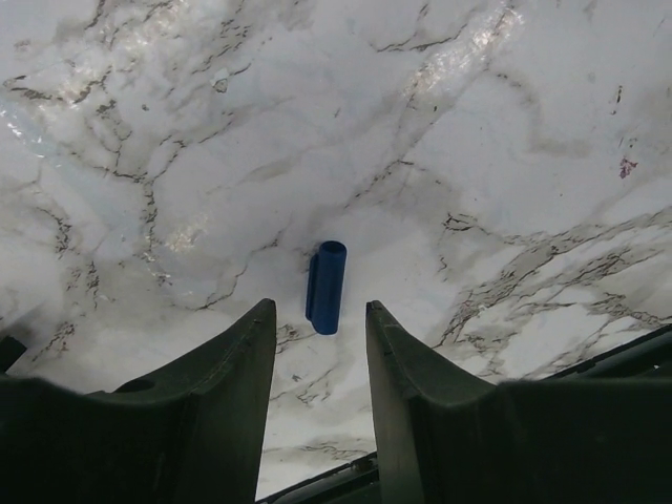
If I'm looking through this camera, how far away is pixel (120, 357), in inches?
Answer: 7.4
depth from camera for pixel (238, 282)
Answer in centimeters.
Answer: 17.2
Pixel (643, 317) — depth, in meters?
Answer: 0.211
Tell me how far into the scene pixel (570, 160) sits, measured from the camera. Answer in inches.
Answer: 6.2
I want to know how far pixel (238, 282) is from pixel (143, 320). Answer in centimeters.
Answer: 4.7
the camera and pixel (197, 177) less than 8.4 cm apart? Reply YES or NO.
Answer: NO
